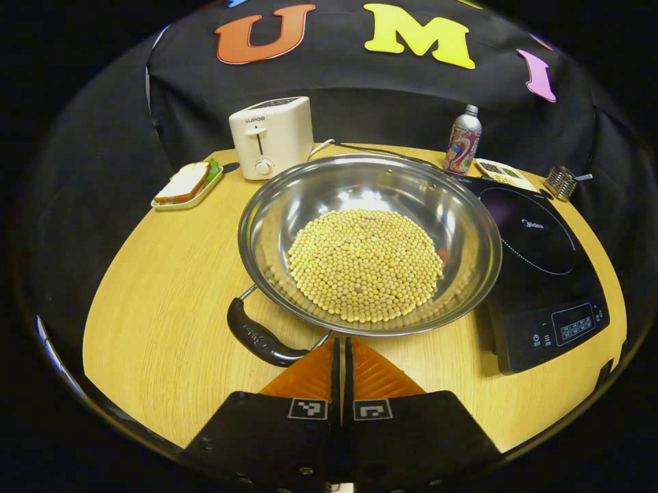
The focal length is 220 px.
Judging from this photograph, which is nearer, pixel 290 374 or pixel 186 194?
pixel 290 374

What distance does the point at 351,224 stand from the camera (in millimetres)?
266

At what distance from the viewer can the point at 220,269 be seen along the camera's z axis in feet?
0.824

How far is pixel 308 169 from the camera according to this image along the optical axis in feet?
0.869

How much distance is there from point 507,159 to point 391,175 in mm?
662

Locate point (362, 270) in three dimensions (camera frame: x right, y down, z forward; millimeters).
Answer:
(34, 28, 220)

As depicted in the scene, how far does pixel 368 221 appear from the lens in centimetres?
26.9

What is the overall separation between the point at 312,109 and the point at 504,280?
0.645 metres

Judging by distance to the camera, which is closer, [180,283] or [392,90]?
[180,283]

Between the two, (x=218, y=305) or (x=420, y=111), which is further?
(x=420, y=111)

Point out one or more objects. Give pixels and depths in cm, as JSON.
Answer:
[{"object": "pot", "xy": [369, 243], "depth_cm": 24.4}]

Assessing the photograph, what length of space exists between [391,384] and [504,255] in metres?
0.200

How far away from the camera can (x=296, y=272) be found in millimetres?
222

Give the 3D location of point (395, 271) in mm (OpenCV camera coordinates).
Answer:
(68, 29, 217)

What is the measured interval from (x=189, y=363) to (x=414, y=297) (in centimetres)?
24.9

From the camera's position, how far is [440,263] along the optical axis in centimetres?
21.8

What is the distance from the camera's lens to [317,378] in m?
0.093

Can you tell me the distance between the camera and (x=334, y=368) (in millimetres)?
103
